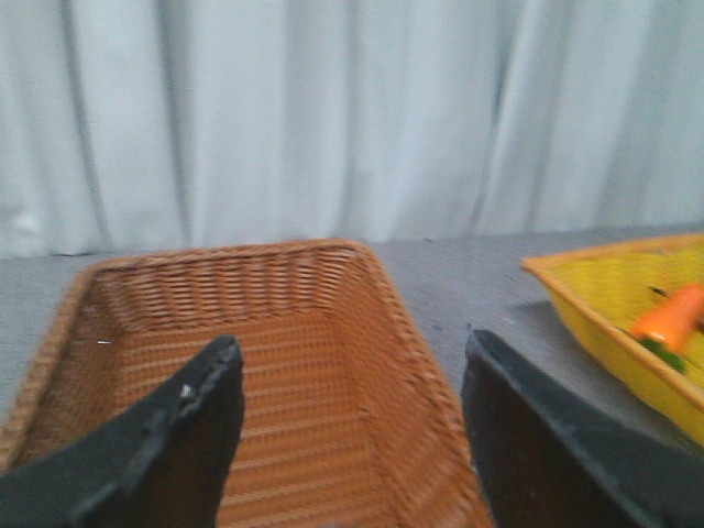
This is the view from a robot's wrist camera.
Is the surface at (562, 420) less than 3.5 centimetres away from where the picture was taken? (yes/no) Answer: no
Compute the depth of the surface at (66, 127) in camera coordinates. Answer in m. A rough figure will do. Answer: approx. 0.52 metres
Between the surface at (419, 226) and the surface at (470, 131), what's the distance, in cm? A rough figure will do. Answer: approx. 12 centimetres
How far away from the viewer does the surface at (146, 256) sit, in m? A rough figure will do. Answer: approx. 0.45 metres
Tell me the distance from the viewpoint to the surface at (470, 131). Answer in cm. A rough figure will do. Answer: approx. 60 centimetres
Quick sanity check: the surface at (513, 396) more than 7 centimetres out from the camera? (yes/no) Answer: yes
